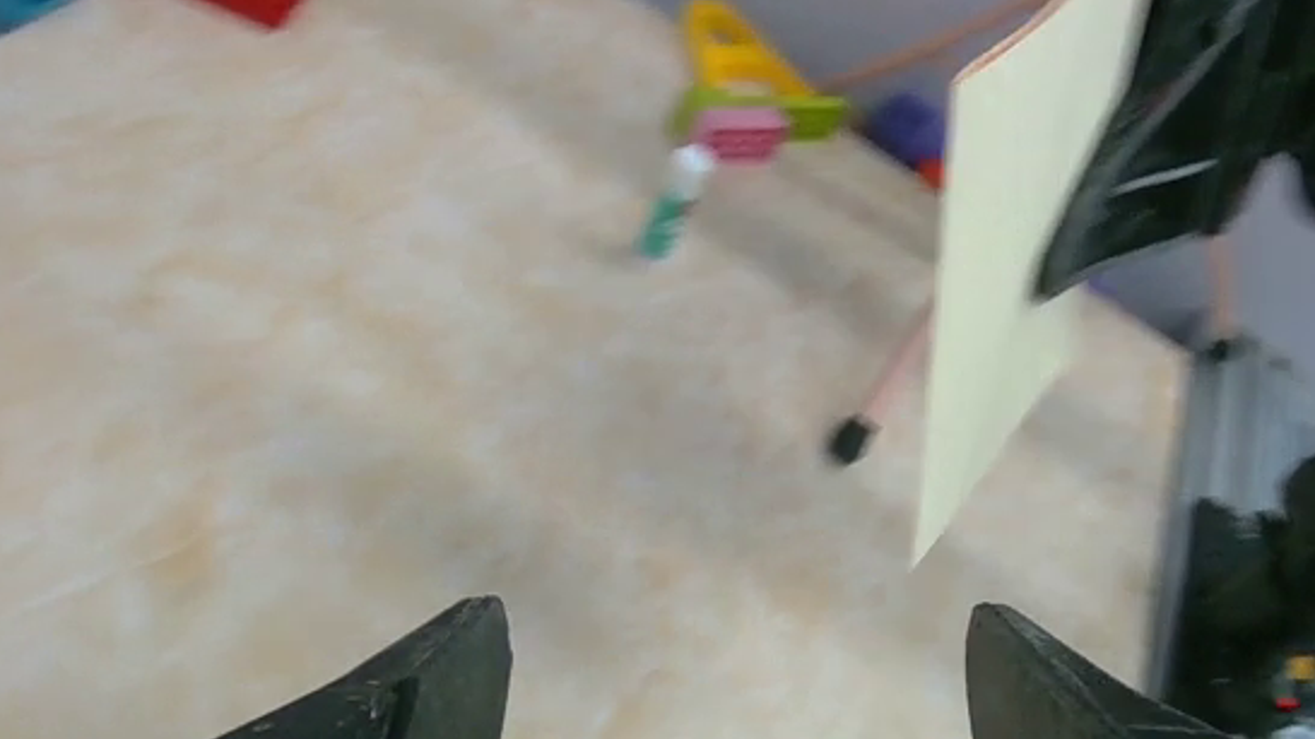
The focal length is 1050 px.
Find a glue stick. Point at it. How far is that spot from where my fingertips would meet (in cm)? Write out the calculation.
Where the fingertips would meet: pixel (729, 631), depth ≈ 14.9 cm
Glue stick: pixel (694, 160), depth ≈ 56.4 cm
Ahead = object depth - fingertip depth = 56.4 - 14.9 = 41.5 cm
Right of the fingertips ≈ -1.9 cm
Down from the fingertips ≈ -20.2 cm
Total distance = √(ahead² + right² + down²) = √(41.5² + (-1.9)² + (-20.2)²) = 46.2 cm
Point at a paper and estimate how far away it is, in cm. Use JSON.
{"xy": [1034, 92], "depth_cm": 22.6}
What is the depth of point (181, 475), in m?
0.444
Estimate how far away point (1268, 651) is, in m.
0.600
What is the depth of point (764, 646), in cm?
51.4
